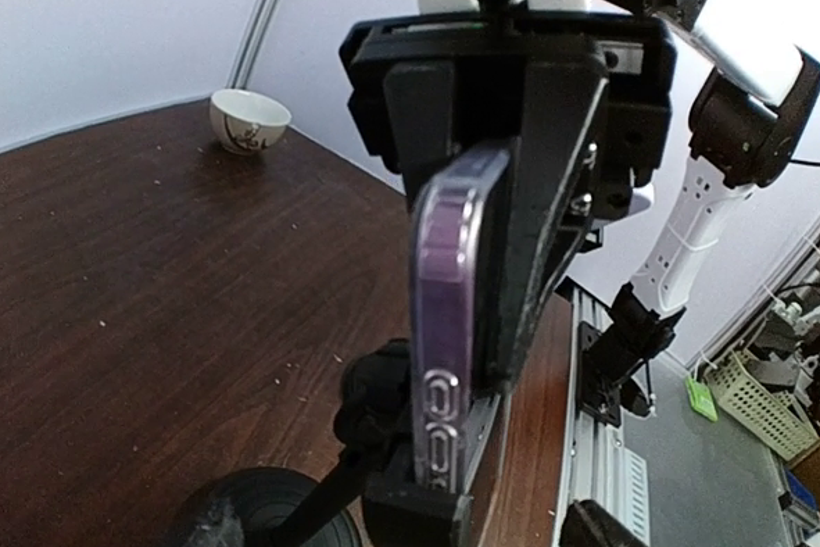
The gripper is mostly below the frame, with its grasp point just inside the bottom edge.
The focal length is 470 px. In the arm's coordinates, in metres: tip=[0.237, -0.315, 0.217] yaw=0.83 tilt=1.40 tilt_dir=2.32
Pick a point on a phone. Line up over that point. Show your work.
Phone: at (461, 425)
Going straight down, the gripper lands at: (402, 529)
Gap right in the image ≈ -0.002 m
Gap up in the image ≈ 0.008 m
Image right, in the arm's axes = (cos(yaw), sin(yaw)) = (cos(0.83), sin(0.83)) = (0.675, 0.738)
Image up, in the arm's axes = (-sin(yaw), cos(yaw)) = (-0.738, 0.675)
Move = gap right × image right + gap up × image up = -0.002 × (0.675, 0.738) + 0.008 × (-0.738, 0.675) = (-0.007, 0.004) m
New position = tip + move = (0.237, -0.315) + (-0.007, 0.004) = (0.230, -0.311) m
Length of the move = √((-0.007)² + 0.004²) = 0.008 m
Lined up before moving (within 0.02 m)? 0.008 < 0.02, so yes
